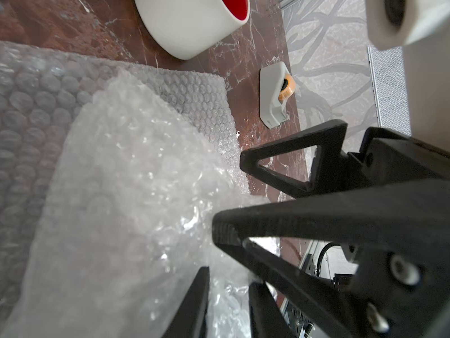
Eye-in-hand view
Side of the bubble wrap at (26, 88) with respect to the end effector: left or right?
left
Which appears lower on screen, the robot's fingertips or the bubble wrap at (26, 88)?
the robot's fingertips
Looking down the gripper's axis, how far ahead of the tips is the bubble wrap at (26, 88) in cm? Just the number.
5.8
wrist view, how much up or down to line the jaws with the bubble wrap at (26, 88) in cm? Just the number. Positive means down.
-7.7
